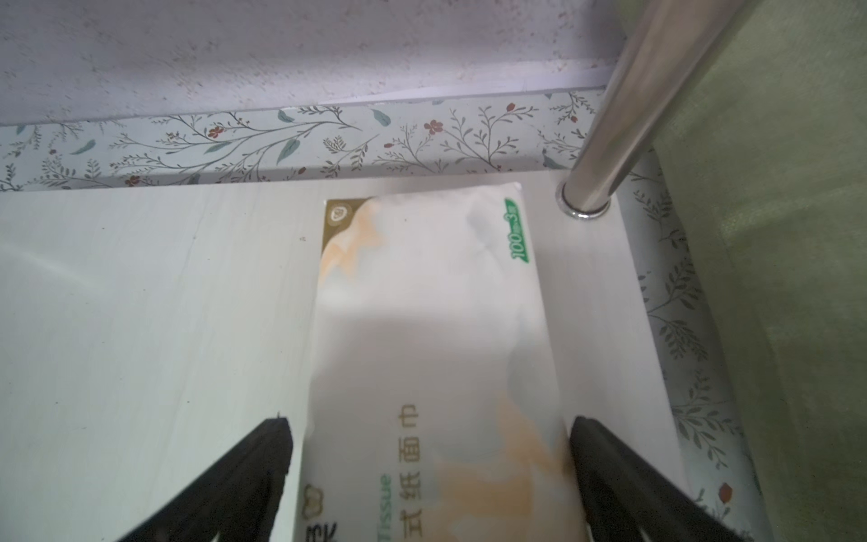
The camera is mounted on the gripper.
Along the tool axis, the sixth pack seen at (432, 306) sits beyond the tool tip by 2.6 cm.
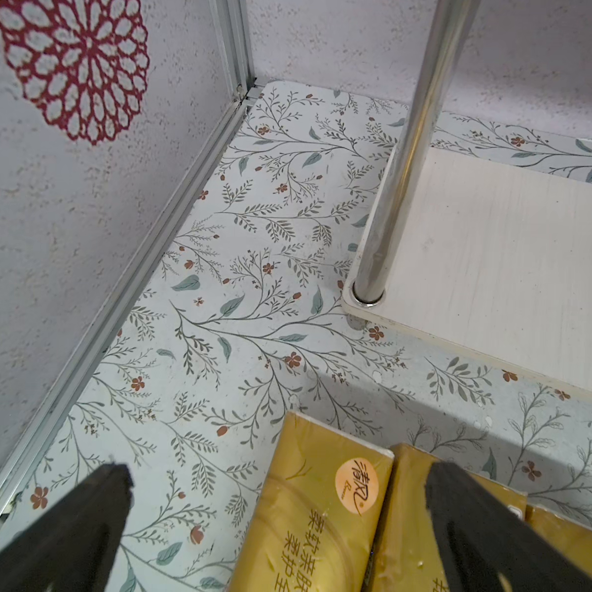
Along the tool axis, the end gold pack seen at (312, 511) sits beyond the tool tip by 7.1 cm.
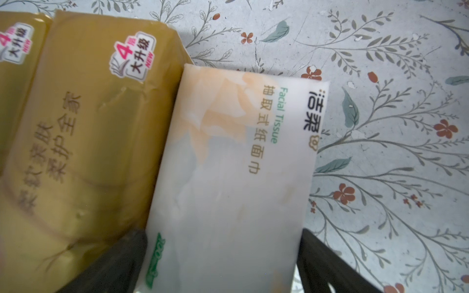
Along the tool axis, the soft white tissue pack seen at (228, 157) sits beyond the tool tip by 1.5 cm.
